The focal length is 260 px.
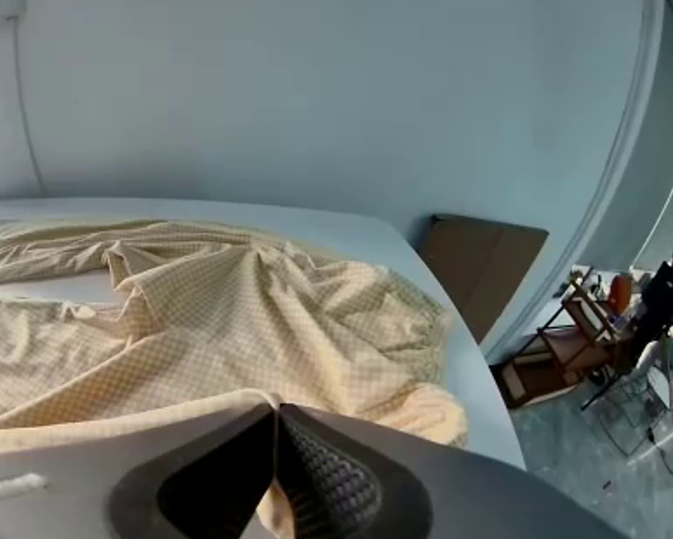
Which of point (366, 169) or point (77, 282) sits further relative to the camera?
point (366, 169)

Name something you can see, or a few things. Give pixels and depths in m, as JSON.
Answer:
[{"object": "pants", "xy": [193, 312], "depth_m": 0.224}]

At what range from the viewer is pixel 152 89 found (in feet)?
1.294

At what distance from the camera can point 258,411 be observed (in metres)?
0.092

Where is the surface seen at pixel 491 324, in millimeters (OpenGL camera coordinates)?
(727, -244, -1171)

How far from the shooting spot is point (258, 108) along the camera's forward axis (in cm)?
48.2

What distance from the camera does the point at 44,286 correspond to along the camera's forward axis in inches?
7.90

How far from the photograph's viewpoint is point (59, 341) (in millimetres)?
157

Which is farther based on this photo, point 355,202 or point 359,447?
point 355,202

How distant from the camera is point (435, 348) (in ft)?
0.821

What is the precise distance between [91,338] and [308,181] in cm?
53.5

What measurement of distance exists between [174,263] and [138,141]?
431mm

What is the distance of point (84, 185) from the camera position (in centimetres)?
44.4

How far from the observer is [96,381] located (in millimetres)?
139

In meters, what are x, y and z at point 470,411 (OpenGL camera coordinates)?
(0.125, -0.124, -0.215)

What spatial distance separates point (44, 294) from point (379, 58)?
711 millimetres

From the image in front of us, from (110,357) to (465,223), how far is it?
0.861m

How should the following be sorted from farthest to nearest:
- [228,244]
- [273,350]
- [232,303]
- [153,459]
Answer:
1. [228,244]
2. [232,303]
3. [273,350]
4. [153,459]
